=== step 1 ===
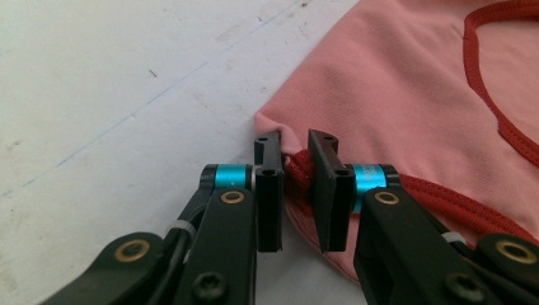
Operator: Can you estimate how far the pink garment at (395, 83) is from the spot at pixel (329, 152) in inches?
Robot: 2.3in
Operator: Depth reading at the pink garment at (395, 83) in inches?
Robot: 4.7in
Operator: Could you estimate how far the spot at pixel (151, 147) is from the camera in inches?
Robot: 4.5in
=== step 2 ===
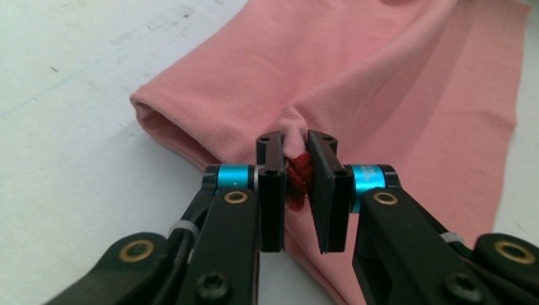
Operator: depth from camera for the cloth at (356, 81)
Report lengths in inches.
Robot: 6.4in
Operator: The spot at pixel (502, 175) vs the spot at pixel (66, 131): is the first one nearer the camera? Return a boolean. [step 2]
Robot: false
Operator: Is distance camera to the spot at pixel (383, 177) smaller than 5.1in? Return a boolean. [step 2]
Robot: true
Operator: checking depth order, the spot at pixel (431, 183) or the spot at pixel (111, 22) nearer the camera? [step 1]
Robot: the spot at pixel (431, 183)
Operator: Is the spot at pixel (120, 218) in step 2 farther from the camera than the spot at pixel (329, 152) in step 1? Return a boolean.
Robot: true
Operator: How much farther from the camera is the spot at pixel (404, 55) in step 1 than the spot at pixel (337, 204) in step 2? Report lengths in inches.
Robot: 1.8in
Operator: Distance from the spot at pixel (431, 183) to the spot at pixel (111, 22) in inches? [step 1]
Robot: 6.4in
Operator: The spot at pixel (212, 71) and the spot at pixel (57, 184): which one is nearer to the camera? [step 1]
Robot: the spot at pixel (57, 184)
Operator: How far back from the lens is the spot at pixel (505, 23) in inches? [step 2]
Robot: 10.4in
